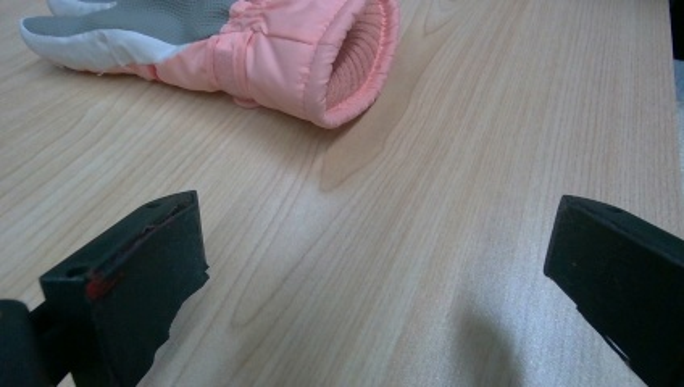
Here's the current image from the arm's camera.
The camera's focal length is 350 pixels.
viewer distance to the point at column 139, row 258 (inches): 2.5
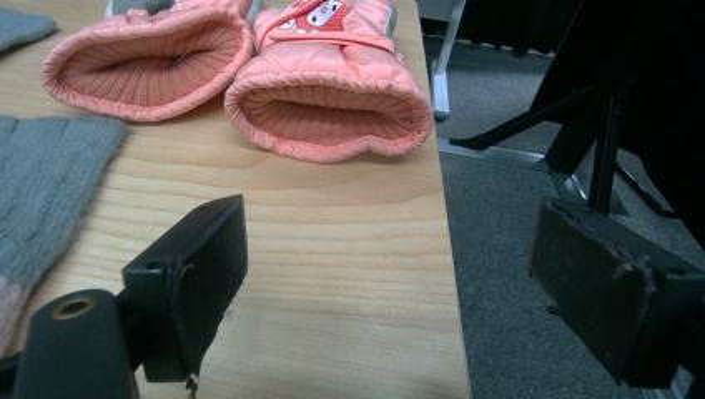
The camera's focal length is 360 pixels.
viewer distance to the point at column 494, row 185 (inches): 44.7
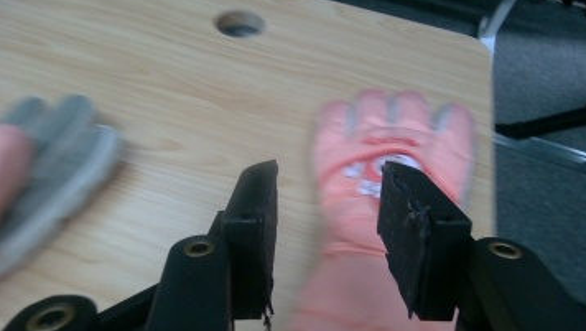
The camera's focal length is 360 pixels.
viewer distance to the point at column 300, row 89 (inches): 12.2
